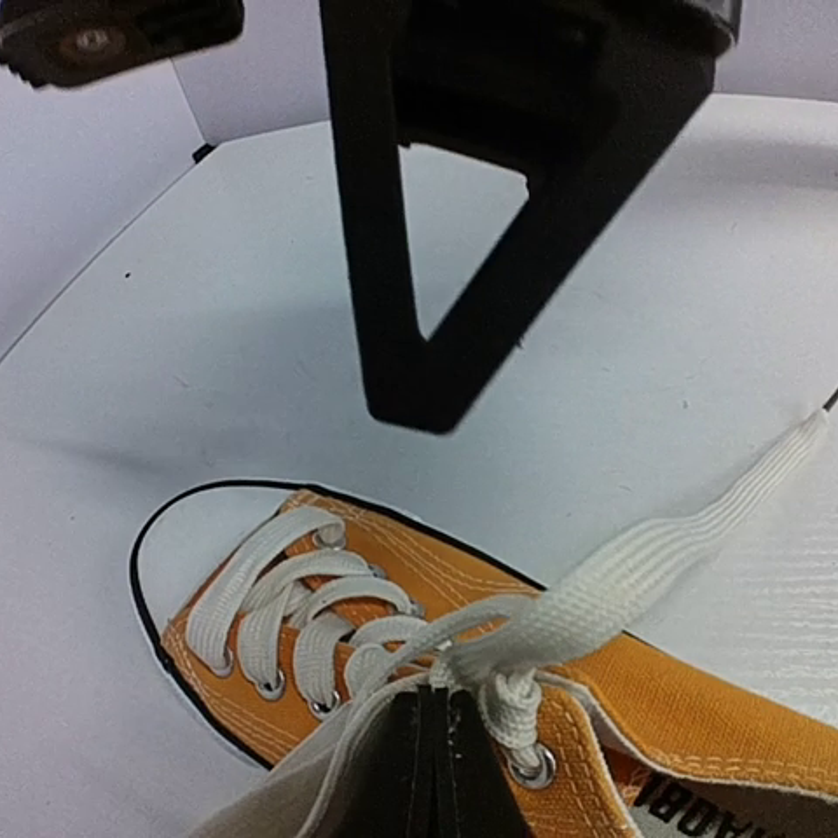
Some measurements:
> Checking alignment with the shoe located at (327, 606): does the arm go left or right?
left
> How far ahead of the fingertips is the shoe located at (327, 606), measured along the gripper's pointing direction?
3.9 cm
